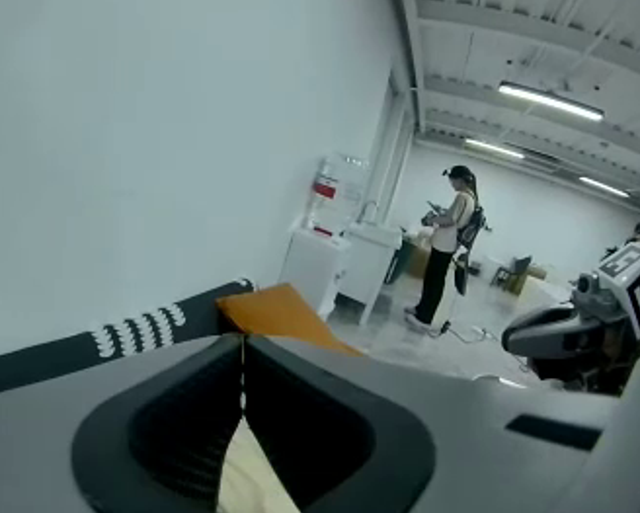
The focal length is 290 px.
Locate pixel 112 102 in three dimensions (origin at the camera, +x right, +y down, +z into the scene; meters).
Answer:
(-0.413, -0.306, 0.443)

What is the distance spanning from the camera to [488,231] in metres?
5.32

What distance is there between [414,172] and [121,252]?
5.55 meters

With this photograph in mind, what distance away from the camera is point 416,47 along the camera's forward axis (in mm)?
2580

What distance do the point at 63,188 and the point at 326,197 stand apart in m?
1.30

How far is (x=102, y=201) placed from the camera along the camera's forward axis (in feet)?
1.72

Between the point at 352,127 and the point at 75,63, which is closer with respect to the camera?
the point at 75,63

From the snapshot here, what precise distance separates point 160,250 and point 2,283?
1.397ft

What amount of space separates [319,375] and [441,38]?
3.58m

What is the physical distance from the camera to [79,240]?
0.51 metres

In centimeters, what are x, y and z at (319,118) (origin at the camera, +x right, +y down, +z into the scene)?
(1.9, -69.0, 139.9)

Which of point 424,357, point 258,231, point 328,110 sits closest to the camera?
point 258,231

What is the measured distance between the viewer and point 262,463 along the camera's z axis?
789 millimetres

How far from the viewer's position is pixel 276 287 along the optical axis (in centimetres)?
128.0

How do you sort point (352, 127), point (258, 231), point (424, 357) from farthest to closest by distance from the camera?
point (424, 357) > point (352, 127) > point (258, 231)

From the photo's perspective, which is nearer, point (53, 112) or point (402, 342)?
point (53, 112)

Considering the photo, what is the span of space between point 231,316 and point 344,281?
1755 mm

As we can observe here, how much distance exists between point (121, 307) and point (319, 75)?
1264 millimetres

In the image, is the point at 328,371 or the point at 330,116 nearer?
the point at 328,371

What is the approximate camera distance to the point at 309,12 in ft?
3.17

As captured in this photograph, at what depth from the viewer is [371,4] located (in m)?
1.58

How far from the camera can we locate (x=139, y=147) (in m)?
0.56

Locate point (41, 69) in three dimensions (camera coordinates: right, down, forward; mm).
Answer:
(-459, -305, 287)
